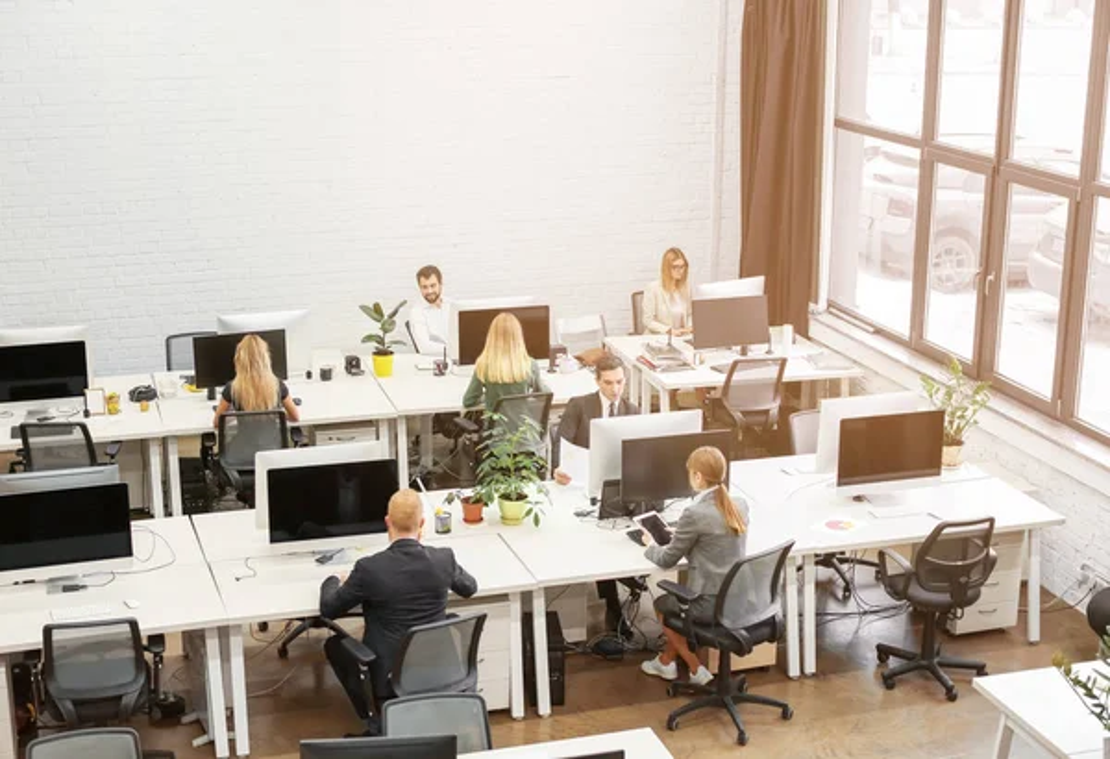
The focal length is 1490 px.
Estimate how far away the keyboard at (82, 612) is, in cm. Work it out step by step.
Edge pixels: (49, 617), (115, 609)
True size ≈ 28.1 cm
Apparent size = √((115 - 49)² + (617 - 609)²) = 66 px
Depth = focal length · true size / apparent size = 1490 · 28.1 / 66 = 634.4 cm
